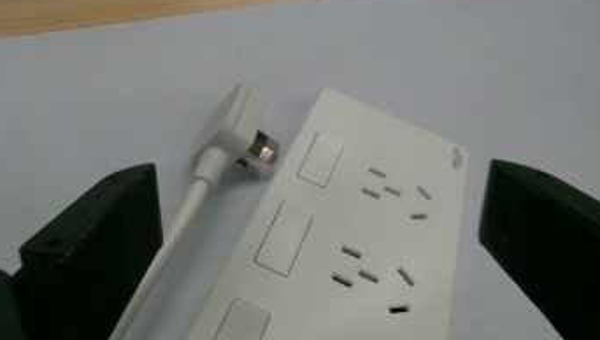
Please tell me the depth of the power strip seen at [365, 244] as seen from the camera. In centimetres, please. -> 15.7
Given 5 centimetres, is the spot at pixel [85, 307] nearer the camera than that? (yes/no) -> No
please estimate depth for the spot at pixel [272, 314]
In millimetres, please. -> 133
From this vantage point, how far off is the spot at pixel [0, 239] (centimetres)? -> 14.8
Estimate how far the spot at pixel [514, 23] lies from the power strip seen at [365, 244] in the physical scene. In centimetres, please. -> 30.6
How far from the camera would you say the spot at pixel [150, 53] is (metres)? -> 0.226
